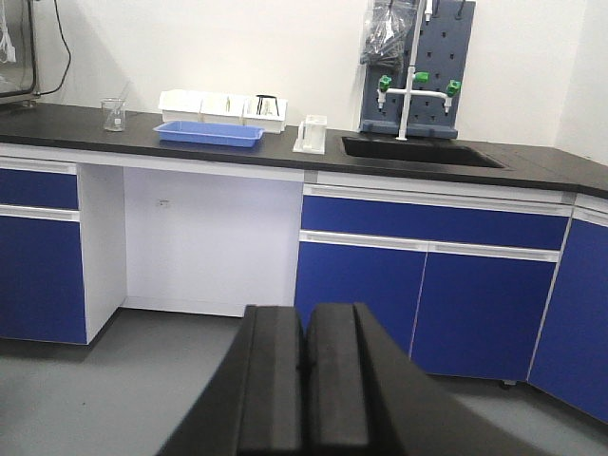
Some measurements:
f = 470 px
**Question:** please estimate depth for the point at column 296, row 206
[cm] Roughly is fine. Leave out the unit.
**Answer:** 178

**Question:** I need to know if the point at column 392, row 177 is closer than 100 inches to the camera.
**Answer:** yes

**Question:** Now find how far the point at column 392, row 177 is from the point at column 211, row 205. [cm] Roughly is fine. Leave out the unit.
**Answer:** 75

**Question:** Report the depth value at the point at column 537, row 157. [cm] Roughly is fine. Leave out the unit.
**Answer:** 176

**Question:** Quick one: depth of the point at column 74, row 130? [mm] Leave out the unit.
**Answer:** 1494

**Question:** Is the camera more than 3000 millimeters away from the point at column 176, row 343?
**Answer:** no

